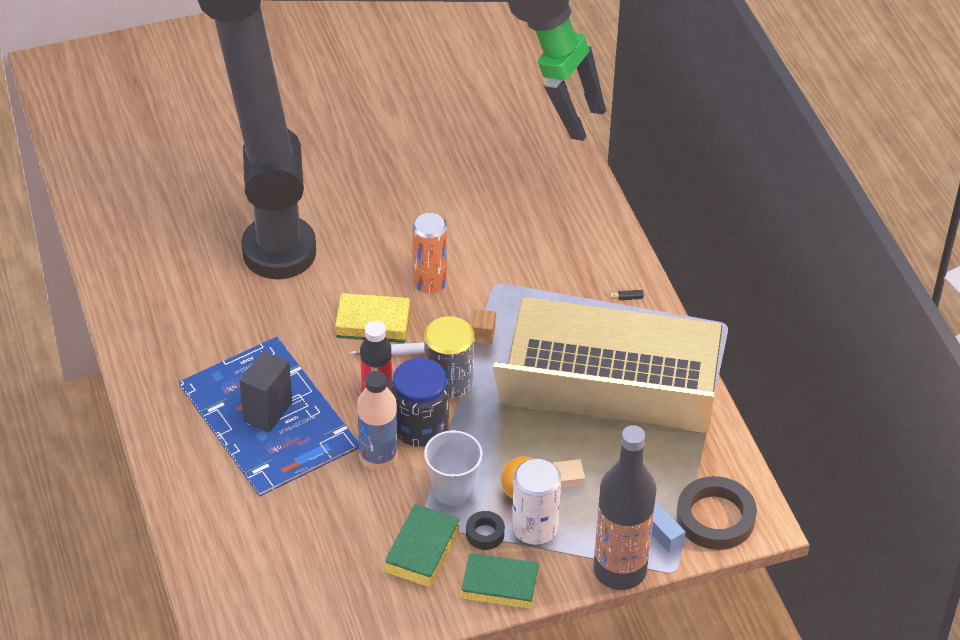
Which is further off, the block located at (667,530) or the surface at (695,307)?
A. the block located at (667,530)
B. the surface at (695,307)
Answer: B
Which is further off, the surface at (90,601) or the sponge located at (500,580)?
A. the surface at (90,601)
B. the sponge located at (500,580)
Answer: A
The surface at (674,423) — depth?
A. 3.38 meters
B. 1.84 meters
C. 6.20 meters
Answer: A
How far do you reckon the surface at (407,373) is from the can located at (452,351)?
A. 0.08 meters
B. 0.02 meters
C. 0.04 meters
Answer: A
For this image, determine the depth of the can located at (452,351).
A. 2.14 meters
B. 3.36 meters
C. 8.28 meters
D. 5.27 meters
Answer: B
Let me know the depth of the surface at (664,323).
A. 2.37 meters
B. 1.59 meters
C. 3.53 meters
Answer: C
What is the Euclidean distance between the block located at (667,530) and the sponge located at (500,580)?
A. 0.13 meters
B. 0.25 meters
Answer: B
